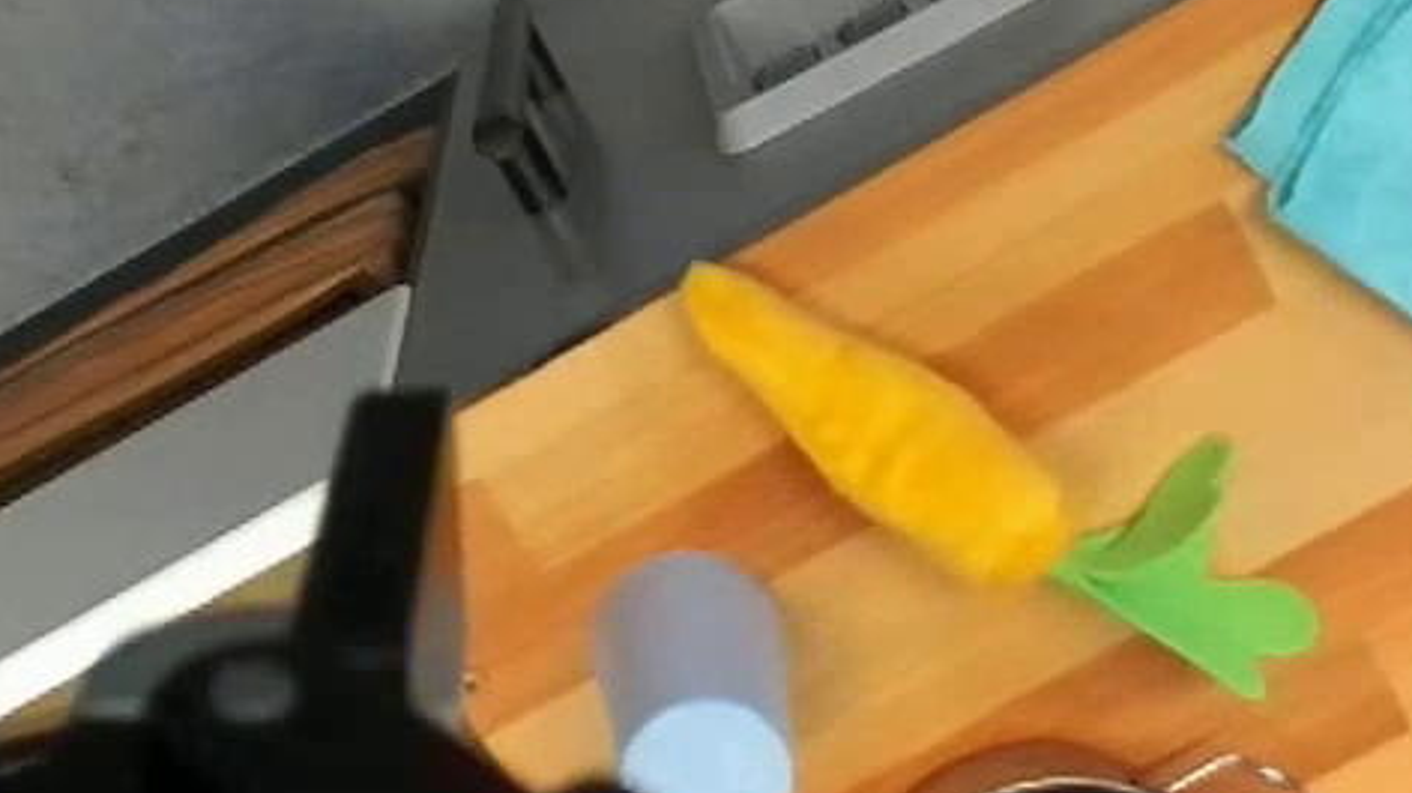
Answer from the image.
Operator: open gripper how much for the tapered orange-yellow plush carrot at (x=883, y=420)?
Robot: 3.5 cm
Operator: How long is it, the tapered orange-yellow plush carrot at (x=883, y=420)?
Robot: 10.8 cm
